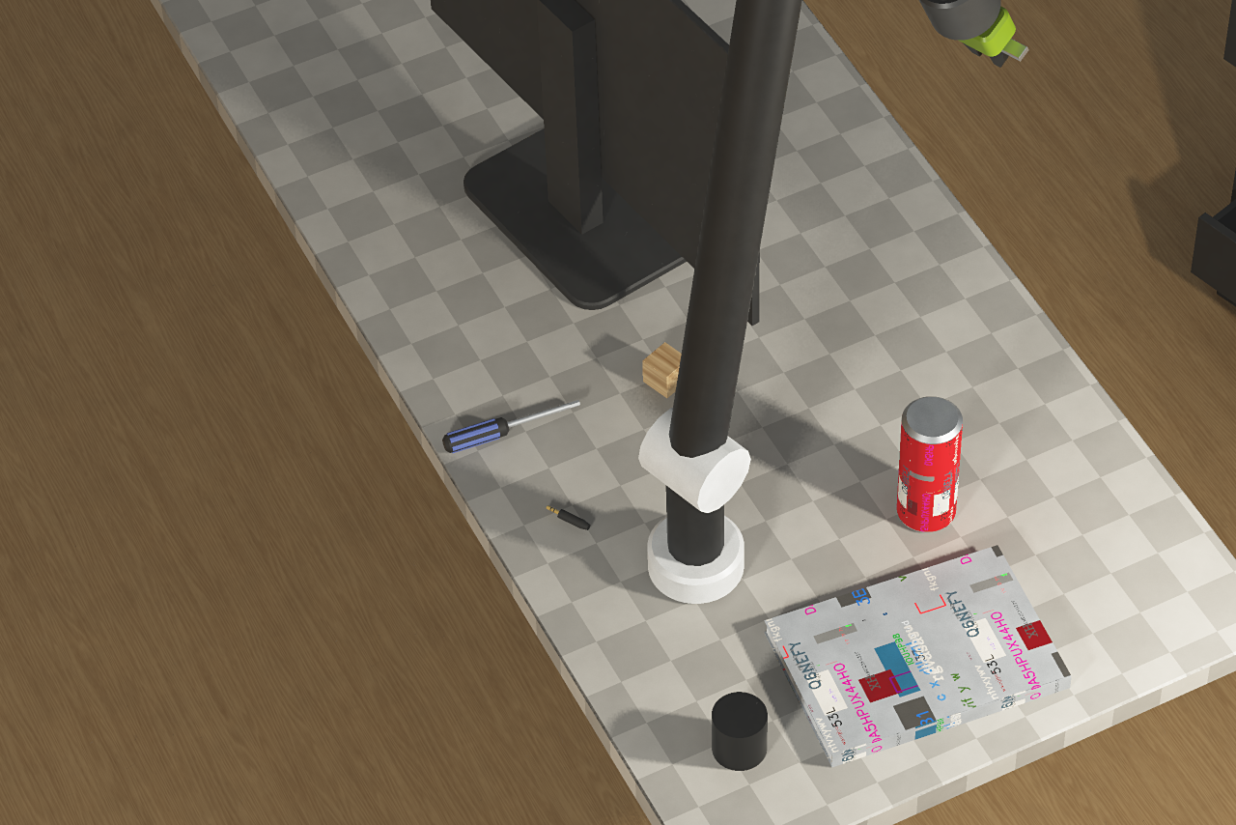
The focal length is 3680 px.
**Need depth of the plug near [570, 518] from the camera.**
It's roughly 329 cm from the lens.

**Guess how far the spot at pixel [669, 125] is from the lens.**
328 cm, roughly.

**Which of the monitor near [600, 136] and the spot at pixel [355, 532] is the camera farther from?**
Probably the spot at pixel [355, 532].

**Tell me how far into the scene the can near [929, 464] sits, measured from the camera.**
Maybe 320 cm.

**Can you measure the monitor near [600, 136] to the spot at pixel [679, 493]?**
It's about 44 cm.

